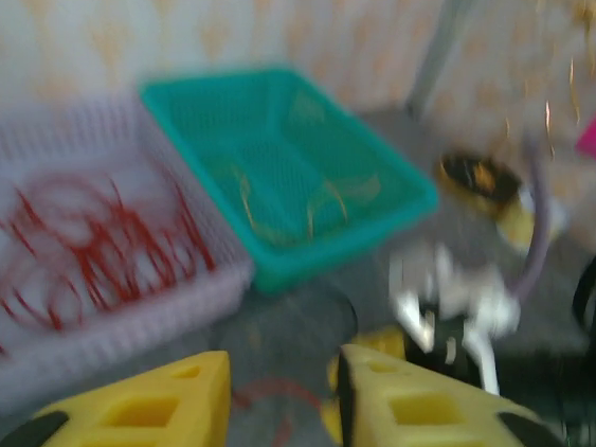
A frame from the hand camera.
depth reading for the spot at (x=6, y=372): 288 mm
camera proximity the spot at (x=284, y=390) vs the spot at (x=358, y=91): the spot at (x=284, y=390)
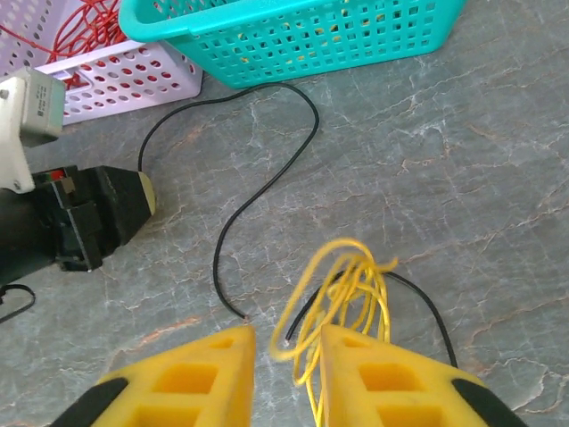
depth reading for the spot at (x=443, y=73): 271 mm
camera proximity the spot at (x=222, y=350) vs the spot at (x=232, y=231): the spot at (x=222, y=350)
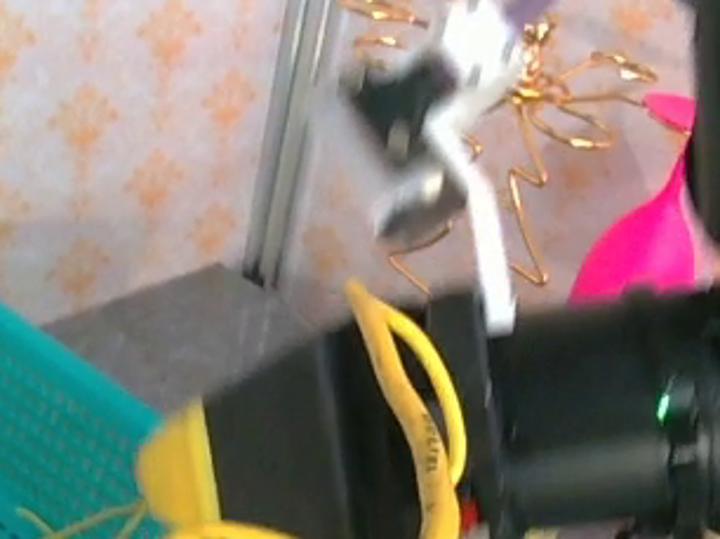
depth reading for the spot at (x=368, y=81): 220 mm
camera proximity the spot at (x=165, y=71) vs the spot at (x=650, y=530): the spot at (x=650, y=530)
